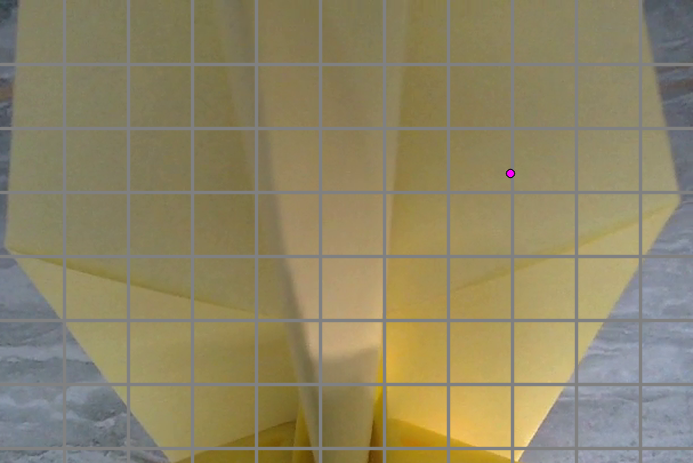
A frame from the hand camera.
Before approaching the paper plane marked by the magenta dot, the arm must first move 3 centimetres to the right and 5 centimetres up.
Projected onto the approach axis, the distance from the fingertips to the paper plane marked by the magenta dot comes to 1 centimetre.
